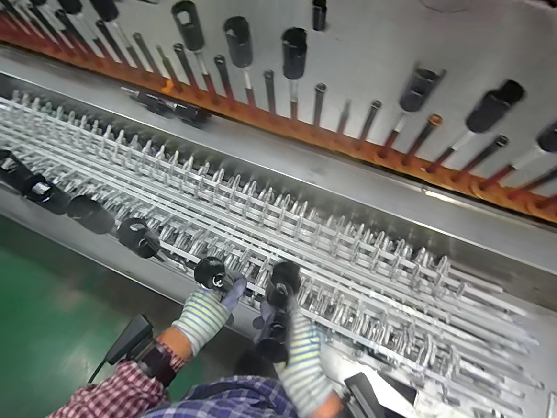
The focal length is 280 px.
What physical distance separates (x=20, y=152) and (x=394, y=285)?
1.078 meters

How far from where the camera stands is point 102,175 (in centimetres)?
75.9

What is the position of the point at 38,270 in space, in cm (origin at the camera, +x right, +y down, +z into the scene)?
(-121.8, 31.0, 136.8)

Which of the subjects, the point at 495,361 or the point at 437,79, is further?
the point at 495,361

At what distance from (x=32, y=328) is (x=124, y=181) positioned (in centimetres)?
139.0

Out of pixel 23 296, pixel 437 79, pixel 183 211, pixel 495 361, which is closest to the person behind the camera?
pixel 437 79

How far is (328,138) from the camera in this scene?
612 mm

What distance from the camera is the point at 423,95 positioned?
16.71 inches

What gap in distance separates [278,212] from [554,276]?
59.2 centimetres

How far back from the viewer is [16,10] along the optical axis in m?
0.724

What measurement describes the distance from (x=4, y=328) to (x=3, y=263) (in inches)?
17.03

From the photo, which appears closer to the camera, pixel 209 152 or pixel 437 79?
pixel 437 79

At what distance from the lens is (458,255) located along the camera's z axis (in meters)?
0.647

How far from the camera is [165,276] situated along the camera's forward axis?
37.44 inches

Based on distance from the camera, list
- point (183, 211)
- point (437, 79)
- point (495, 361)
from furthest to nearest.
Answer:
point (183, 211) > point (495, 361) > point (437, 79)

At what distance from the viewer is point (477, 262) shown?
635 mm

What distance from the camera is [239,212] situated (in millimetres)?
678

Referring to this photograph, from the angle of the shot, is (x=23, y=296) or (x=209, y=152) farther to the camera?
(x=23, y=296)

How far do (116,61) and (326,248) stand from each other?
697 millimetres

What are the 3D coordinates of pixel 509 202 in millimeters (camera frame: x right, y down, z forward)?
(446, -12, 544)

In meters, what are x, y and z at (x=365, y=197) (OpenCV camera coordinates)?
(0.205, -0.026, 0.655)

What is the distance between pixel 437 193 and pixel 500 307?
271 millimetres

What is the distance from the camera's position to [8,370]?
1.486 meters
